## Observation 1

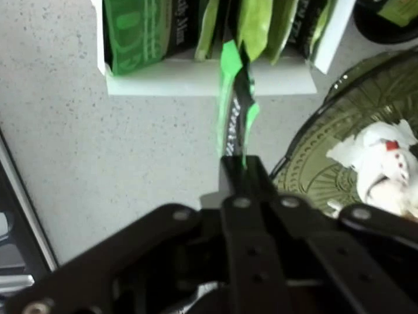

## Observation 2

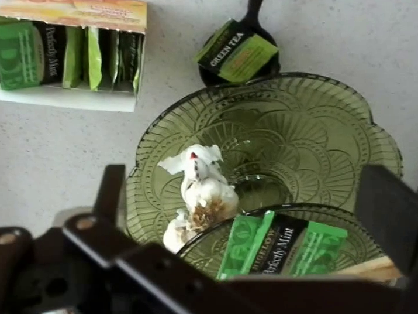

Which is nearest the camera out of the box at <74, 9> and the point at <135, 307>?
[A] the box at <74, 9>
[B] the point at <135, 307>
B
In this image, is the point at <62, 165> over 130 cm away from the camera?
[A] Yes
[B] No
B
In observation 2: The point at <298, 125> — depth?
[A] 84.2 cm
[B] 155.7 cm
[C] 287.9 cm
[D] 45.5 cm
D
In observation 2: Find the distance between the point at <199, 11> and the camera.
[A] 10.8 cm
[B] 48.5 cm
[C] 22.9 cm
B
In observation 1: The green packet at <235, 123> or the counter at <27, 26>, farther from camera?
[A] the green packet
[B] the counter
B
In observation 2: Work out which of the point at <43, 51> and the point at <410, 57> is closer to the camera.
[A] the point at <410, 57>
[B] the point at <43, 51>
B
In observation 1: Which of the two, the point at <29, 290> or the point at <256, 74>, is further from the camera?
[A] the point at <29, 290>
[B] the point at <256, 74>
B
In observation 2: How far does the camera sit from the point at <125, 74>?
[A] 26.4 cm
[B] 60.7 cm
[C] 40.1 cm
C
